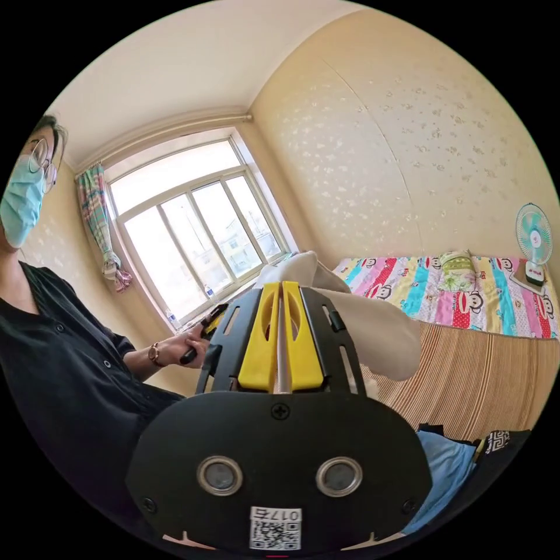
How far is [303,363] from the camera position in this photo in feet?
0.214

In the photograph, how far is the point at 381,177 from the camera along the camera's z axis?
1101 mm

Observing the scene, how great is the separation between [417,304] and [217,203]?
89.15 inches

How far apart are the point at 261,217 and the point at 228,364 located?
2297 mm

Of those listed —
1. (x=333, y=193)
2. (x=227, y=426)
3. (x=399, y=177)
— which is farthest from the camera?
(x=333, y=193)

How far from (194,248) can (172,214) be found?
1.635 feet

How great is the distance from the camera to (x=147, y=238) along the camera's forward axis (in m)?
1.469

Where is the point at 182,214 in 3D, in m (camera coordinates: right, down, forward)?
(-1.125, -0.826, 1.637)

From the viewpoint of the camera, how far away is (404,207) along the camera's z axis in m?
1.090

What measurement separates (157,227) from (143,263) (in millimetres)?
453

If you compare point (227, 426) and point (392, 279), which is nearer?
point (227, 426)

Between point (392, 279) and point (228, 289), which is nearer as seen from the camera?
point (392, 279)

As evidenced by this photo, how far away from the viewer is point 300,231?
212.5 centimetres

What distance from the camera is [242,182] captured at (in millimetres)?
1973

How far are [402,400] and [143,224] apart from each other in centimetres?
256.6

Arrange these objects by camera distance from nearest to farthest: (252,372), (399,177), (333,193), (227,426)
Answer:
(227,426) → (252,372) → (399,177) → (333,193)

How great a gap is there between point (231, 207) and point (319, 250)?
1.337 metres

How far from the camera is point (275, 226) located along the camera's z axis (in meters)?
2.177

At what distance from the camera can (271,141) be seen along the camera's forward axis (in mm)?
1702

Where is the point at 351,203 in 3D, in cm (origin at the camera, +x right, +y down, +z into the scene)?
(79.0, -85.8, 150.5)

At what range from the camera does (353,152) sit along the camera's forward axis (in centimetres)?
113.9

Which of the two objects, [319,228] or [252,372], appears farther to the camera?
[319,228]

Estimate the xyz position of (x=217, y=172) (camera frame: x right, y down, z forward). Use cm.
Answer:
(-77.6, -145.5, 173.7)
